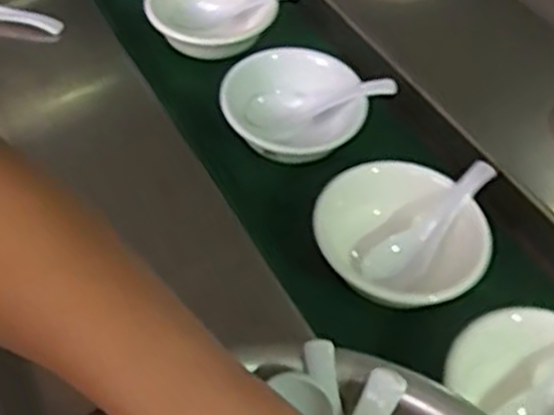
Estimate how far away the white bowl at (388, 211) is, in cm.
54.8
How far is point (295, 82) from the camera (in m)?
0.618
